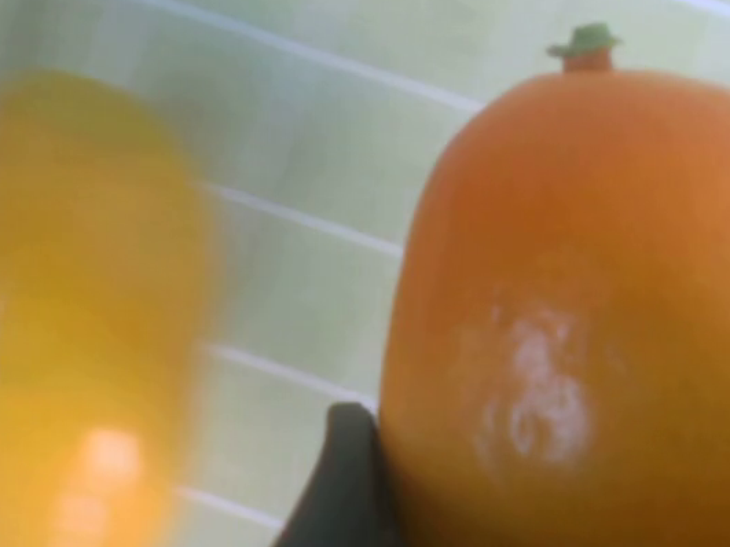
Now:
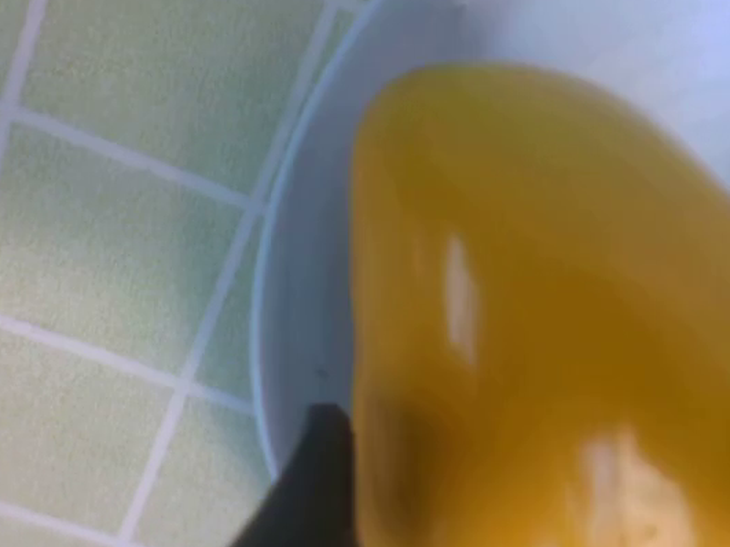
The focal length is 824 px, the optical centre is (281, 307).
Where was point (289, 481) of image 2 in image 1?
on the gripper
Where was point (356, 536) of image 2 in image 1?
on the gripper
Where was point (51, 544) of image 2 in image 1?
out of view
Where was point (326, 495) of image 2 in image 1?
on the gripper
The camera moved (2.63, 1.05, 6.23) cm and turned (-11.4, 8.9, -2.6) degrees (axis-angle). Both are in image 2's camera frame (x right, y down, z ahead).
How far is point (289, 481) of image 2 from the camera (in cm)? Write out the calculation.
In image 1: it moves with the camera, so can't triangulate
Depth by eye ~ 9.3 cm
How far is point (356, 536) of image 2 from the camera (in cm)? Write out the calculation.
In image 1: it moves with the camera, so can't triangulate
Depth by eye ~ 8.2 cm
